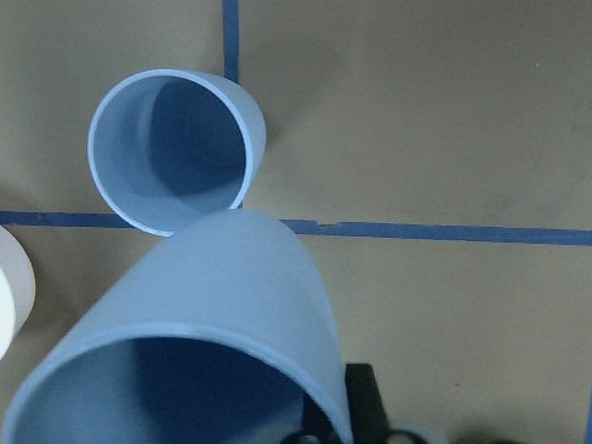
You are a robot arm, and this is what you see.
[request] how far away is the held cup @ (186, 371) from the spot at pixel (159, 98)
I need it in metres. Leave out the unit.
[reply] 0.167
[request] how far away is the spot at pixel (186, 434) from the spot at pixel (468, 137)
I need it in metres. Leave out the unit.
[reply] 0.240
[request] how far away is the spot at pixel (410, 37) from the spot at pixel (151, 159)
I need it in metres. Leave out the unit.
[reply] 0.166
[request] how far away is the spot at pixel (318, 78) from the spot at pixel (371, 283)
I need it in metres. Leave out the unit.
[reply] 0.138
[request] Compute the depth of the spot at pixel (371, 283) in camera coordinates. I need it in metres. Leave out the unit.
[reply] 0.376
